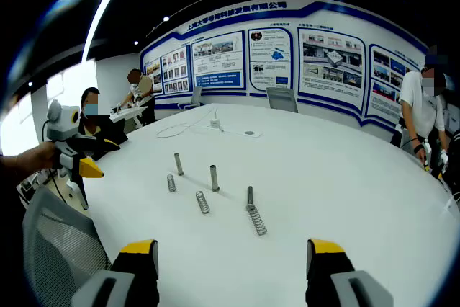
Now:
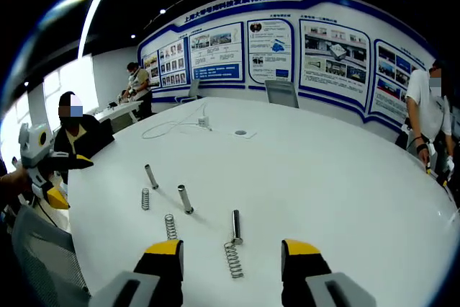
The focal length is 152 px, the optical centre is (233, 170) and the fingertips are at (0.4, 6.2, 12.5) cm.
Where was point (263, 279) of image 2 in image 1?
[283, 239]
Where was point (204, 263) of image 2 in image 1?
[234, 226]
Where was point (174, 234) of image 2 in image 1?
[207, 207]
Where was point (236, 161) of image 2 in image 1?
[249, 154]
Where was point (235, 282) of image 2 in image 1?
[259, 238]
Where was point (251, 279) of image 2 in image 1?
[273, 237]
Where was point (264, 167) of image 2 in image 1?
[273, 158]
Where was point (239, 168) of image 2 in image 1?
[252, 159]
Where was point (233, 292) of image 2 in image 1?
[259, 247]
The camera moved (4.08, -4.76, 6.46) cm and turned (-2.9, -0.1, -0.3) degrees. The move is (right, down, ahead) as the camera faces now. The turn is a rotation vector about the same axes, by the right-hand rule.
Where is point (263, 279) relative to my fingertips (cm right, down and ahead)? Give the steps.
In image 1: (283, 239)
Lens distortion: too large to triangulate
Depth ≈ 15.7 cm
Right of the camera ≈ 3.9 cm
Down from the camera ≈ 14.3 cm
Offset = (right, down, depth) − fingertips = (3.9, 14.3, 15.7) − (0.4, 6.2, 12.5) = (3.5, 8.1, 3.2) cm
Would closing now pinch that exact spot? no
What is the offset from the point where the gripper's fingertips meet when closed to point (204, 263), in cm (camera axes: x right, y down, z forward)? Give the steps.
In image 1: (234, 226)
Lens distortion: too large to triangulate
Depth ≈ 17.9 cm
Right of the camera ≈ -3.9 cm
Down from the camera ≈ 12.9 cm
Offset = (right, down, depth) − fingertips = (-3.9, 12.9, 17.9) − (0.4, 6.2, 12.5) = (-4.3, 6.7, 5.4) cm
Would closing now pinch that exact spot? no
